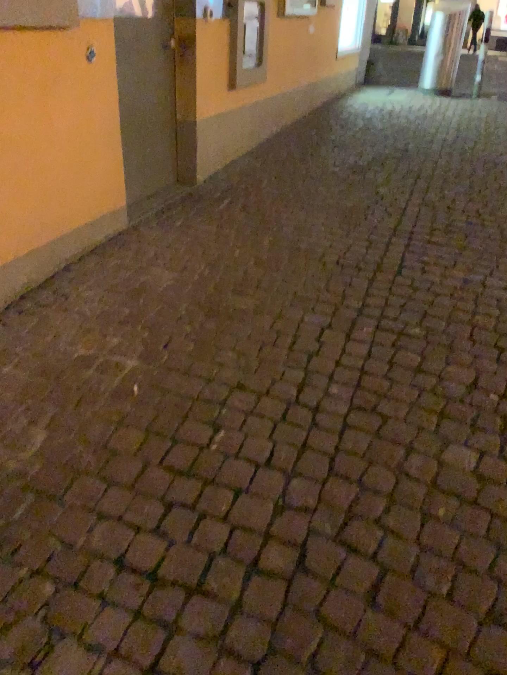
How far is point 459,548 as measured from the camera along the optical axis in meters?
1.47

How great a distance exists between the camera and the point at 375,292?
277 centimetres

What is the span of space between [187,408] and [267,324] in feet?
2.15

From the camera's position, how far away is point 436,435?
186cm

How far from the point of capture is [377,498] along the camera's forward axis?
64.3 inches

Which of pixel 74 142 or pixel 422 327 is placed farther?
pixel 74 142

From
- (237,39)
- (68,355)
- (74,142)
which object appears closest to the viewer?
(68,355)

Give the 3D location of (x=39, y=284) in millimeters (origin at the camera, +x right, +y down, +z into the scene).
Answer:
(-991, -212, 2611)

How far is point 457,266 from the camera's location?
121 inches

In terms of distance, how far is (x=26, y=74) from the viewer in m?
2.27

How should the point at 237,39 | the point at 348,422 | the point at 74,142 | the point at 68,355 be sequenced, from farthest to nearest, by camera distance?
the point at 237,39
the point at 74,142
the point at 68,355
the point at 348,422

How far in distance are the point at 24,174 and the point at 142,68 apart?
1324 millimetres

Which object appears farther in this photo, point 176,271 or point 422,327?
point 176,271

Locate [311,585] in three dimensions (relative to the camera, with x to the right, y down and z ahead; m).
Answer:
(0.15, 0.63, 1.39)

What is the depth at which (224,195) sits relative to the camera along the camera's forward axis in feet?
13.0

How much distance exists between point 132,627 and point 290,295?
171 centimetres

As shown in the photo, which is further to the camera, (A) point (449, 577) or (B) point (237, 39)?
(B) point (237, 39)

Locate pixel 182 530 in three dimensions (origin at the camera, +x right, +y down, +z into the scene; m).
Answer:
(-0.19, 0.54, 1.52)

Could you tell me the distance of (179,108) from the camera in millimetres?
3736

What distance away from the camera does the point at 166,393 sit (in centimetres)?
201

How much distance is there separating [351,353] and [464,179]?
119 inches

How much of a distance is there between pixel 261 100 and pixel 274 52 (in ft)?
1.29

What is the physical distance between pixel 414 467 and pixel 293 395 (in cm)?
50
